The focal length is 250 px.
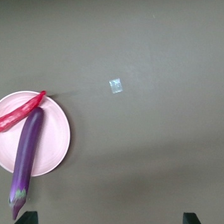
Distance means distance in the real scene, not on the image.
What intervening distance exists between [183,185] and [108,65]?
0.326 m

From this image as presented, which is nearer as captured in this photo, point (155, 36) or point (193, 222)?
point (193, 222)

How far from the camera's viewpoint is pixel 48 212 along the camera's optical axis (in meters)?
0.595

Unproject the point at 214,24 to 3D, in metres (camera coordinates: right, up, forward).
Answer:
(0.228, 0.193, 0.537)

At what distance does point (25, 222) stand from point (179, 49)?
1.647 feet

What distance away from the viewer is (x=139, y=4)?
0.555 m

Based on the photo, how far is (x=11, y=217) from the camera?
60.7 cm

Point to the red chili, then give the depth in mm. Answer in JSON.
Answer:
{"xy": [17, 115], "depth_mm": 572}

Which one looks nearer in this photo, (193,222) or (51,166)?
(193,222)

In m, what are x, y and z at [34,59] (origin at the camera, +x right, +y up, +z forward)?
(-0.180, 0.123, 0.588)

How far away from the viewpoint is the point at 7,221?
60.8cm

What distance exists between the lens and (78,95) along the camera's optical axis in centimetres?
57.9

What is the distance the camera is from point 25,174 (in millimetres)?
542

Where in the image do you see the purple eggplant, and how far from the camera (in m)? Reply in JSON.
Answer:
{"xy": [26, 153], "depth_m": 0.542}

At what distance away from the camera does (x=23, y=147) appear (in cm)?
54.3

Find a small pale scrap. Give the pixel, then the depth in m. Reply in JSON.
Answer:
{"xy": [116, 86], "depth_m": 0.567}

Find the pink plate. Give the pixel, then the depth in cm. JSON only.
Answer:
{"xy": [55, 139], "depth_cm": 58.1}

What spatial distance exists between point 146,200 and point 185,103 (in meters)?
0.247

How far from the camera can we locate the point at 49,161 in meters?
0.579

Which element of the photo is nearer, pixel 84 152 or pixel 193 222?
pixel 193 222

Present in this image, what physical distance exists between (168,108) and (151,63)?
0.358 feet
